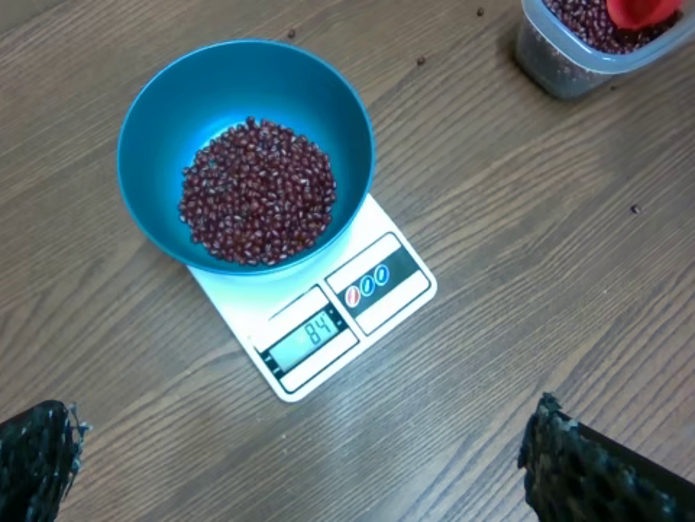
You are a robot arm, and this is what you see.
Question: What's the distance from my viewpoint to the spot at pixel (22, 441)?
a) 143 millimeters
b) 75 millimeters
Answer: b

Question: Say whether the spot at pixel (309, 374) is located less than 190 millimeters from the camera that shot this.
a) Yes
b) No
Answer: b

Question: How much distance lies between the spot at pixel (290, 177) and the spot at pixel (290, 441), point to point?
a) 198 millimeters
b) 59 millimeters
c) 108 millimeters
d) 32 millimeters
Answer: a

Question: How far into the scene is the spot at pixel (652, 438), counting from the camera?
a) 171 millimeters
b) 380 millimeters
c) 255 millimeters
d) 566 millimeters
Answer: b

